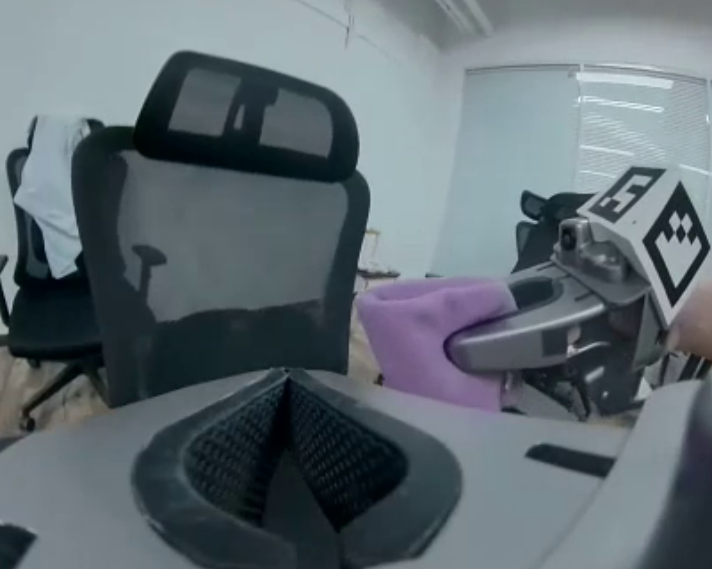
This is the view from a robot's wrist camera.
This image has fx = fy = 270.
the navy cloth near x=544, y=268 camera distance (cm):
Navy cloth not visible
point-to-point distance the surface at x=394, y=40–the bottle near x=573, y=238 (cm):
No bottle visible
